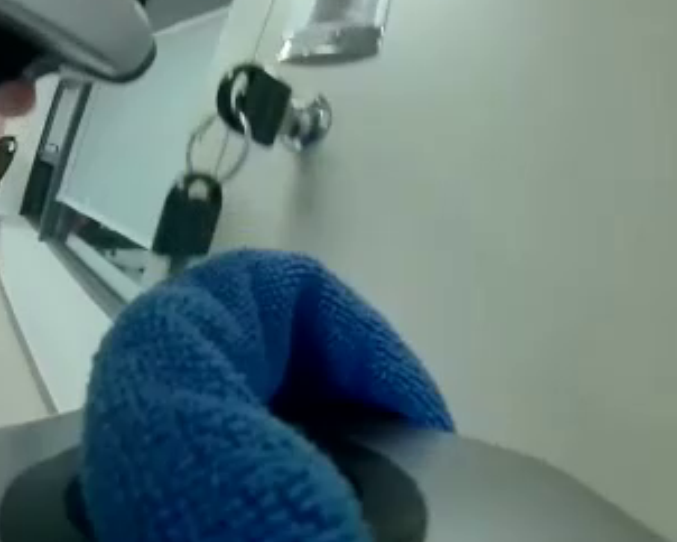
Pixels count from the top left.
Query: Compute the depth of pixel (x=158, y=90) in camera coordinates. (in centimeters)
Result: It's roughly 150.7 cm from the lens.
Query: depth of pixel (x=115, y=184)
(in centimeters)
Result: It's 162.3 cm away.
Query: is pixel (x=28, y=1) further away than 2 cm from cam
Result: Yes.
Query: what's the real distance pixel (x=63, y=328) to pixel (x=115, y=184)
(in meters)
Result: approx 0.894 m
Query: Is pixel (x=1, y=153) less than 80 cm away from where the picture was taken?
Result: No.
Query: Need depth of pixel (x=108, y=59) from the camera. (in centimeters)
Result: About 7.5 cm from the camera.
